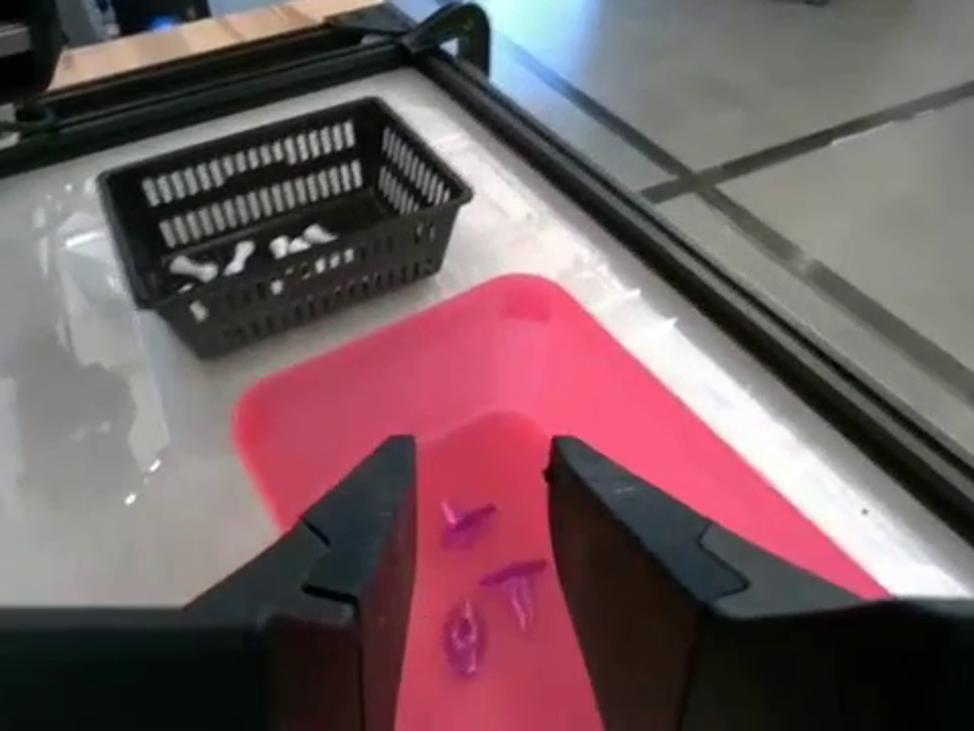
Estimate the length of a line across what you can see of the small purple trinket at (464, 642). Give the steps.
True size: about 2.5 cm
Edge pixels: (464, 600), (464, 677)
Size in the image = 677 - 600 = 77 px
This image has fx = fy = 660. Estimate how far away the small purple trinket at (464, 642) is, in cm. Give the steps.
Distance from the camera = focal length * true size / size in the image = 660 * 2.5 / 77 = 21.4 cm
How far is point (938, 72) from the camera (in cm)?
222.8
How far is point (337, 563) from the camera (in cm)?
6.5
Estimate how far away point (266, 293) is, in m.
0.29
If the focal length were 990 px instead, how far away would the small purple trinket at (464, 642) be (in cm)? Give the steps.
Distance from the camera = focal length * true size / size in the image = 990 * 2.5 / 77 = 32.1 cm
